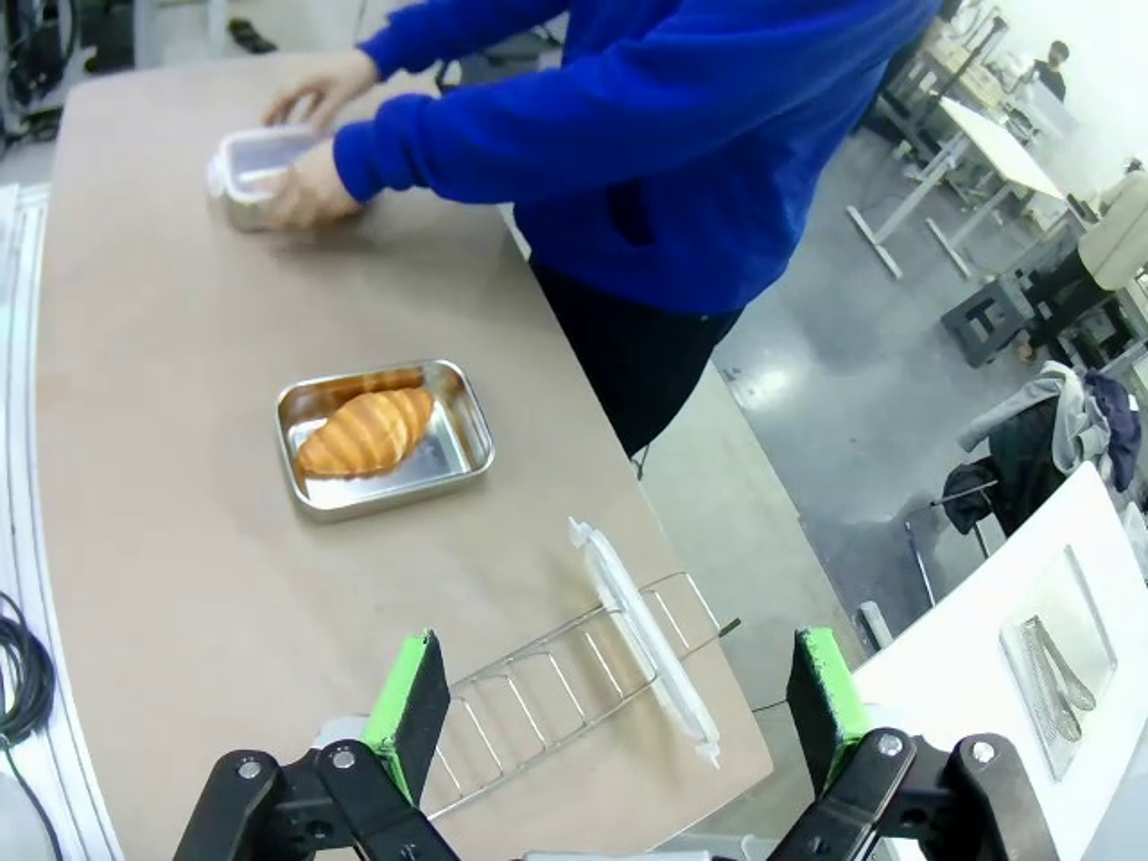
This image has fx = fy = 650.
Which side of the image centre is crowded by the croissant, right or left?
left
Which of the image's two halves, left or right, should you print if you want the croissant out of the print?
right
